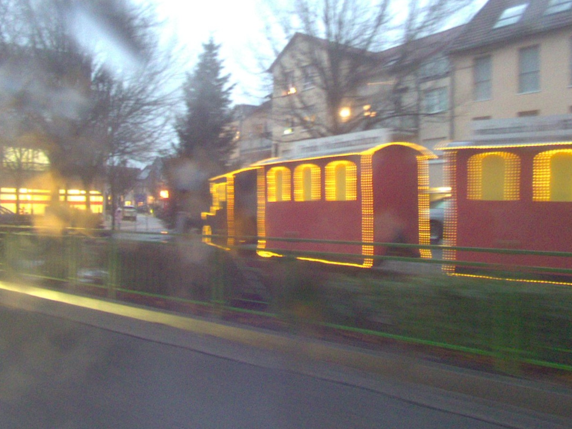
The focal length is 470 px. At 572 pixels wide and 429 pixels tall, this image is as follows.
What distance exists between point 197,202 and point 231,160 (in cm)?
266

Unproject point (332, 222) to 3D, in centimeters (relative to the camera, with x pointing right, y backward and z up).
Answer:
(81, -874, -13)

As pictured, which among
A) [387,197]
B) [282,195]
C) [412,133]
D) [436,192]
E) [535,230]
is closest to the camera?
[535,230]

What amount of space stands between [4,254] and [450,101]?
78.6ft

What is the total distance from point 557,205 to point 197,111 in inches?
498

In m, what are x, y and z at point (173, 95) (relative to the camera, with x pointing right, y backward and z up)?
(-3.52, -14.38, 3.64)

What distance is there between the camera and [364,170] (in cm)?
815

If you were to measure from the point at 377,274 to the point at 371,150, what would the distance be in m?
2.24

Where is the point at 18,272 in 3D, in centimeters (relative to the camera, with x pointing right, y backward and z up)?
(-504, -842, -107)

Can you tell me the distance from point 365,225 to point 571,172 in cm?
290

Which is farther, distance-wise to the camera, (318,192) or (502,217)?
(318,192)

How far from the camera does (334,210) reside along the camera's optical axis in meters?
8.67

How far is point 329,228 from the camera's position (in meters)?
8.80

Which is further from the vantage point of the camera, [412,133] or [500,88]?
[412,133]

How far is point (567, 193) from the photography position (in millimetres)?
6938

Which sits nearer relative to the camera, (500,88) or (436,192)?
(436,192)

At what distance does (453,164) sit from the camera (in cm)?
753

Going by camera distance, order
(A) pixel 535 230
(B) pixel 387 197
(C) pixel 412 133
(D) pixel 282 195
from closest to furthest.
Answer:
(A) pixel 535 230 → (B) pixel 387 197 → (D) pixel 282 195 → (C) pixel 412 133

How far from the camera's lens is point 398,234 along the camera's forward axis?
28.0 ft

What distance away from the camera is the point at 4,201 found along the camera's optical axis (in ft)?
109

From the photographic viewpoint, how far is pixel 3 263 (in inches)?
363

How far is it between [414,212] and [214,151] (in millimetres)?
9646

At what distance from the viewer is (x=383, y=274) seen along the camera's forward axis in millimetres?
8860
